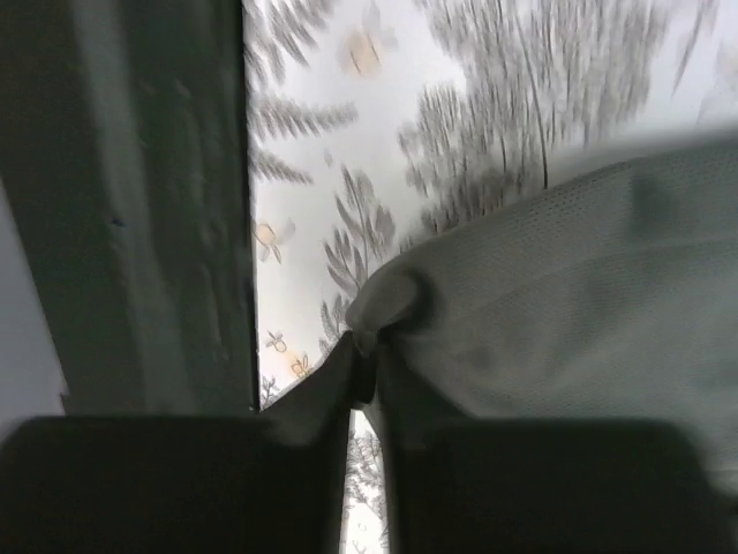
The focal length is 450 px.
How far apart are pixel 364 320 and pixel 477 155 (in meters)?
0.061

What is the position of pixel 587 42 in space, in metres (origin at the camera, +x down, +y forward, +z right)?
(-0.063, 0.117, 0.057)

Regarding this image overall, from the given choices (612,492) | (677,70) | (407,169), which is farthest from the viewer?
(407,169)

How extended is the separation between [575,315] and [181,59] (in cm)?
15.4

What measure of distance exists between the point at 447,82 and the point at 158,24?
3.79 inches

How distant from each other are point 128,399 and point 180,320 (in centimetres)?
7.7

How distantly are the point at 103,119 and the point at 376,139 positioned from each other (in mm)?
106

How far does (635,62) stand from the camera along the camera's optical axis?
0.116 metres

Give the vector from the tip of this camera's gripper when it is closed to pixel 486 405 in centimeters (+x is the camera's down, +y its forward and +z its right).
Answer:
(2.8, 2.4, 4.6)

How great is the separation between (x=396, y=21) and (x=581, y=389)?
0.439 ft

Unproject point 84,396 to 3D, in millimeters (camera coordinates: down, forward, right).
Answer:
(66, 257, -163)

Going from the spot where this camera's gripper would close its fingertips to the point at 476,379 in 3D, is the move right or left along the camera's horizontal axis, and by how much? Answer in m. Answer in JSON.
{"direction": "right", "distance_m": 0.041}

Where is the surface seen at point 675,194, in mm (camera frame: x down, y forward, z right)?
(-24, 121, 83)

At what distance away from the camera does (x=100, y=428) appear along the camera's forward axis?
3.4 centimetres

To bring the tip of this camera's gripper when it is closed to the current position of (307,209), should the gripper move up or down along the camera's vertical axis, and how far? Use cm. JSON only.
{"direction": "up", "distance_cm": 4.5}

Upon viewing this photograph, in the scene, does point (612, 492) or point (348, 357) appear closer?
point (612, 492)

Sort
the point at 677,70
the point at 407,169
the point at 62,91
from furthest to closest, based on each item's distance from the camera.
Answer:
the point at 62,91, the point at 407,169, the point at 677,70

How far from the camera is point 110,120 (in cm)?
16.8

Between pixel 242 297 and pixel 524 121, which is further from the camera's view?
pixel 242 297

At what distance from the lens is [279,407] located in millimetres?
85

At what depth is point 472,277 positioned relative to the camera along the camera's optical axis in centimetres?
14.1

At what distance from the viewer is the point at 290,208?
164 millimetres

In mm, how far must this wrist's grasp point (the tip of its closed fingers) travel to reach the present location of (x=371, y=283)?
25

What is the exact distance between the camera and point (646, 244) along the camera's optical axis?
0.130 metres

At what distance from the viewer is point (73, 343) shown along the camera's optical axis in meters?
0.237

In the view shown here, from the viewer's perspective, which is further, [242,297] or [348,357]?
[242,297]

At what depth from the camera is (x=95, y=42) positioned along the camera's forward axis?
0.508ft
